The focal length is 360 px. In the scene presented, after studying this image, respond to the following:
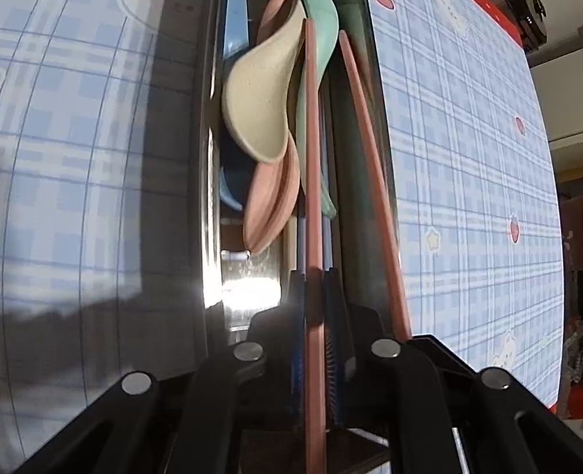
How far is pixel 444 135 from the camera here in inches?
10.51

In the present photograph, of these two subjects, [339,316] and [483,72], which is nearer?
[339,316]

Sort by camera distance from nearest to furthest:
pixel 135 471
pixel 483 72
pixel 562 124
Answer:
pixel 135 471 → pixel 483 72 → pixel 562 124

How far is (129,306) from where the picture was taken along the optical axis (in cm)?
13.5

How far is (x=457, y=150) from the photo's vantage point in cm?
27.6

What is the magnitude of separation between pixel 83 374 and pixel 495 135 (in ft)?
1.319

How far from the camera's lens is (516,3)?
2.696 ft

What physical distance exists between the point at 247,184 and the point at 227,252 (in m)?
0.035

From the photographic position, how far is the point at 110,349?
0.128 m

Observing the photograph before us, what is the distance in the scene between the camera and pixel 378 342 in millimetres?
83

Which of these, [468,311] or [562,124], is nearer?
[468,311]

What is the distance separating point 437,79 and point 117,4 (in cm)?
26.0

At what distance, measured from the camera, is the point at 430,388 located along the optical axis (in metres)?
0.067

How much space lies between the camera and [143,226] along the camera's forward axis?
141 mm

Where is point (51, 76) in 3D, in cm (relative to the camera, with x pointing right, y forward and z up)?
(-10.8, 11.9, 6.6)

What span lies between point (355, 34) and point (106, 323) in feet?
0.631

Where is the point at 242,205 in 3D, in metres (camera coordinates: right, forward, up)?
(-0.020, 0.143, 0.013)
